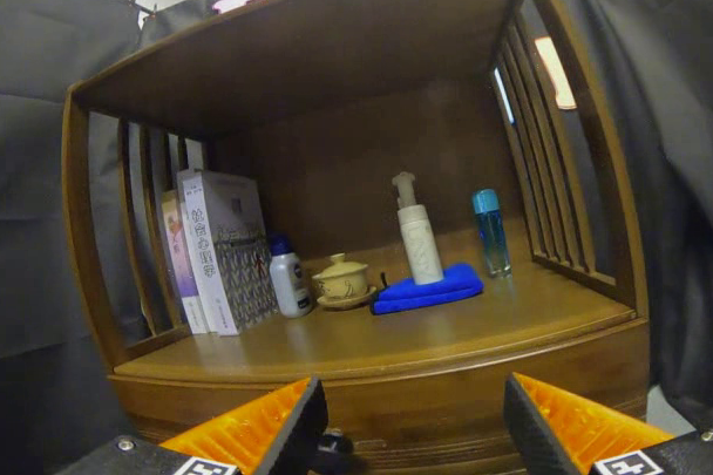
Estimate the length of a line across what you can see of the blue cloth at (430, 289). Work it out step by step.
Physical size ≈ 14.1 cm
Edge pixels: (372, 306), (478, 276)
Apparent size = √((478 - 372)² + (306 - 276)²) = 110 px
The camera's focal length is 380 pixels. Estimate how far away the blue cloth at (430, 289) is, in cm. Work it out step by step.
Distance = focal length · physical size / apparent size = 380 · 14.1 / 110 = 48.7 cm
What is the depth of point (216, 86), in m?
0.45
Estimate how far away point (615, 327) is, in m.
0.27
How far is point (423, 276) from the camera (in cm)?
54.9
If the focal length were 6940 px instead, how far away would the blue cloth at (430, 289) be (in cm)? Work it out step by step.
Distance = focal length · physical size / apparent size = 6940 · 14.1 / 110 = 889.6 cm
